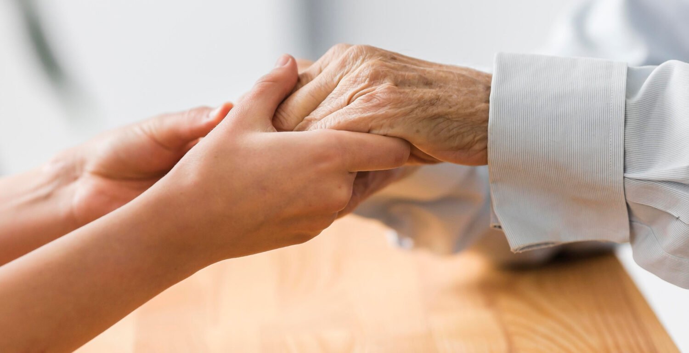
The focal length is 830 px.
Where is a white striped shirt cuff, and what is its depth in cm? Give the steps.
Pixel: (556, 150)
Edge pixels: (552, 57), (562, 242)
Span in the image = √((562 - 552)² + (242 - 57)²) = 185 px
Real span ≈ 11.0 cm
Depth = focal length · real span / span in the image = 830 · 11.0 / 185 = 49.4 cm
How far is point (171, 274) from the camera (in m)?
0.437
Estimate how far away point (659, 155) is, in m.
0.473
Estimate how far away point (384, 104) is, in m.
0.497
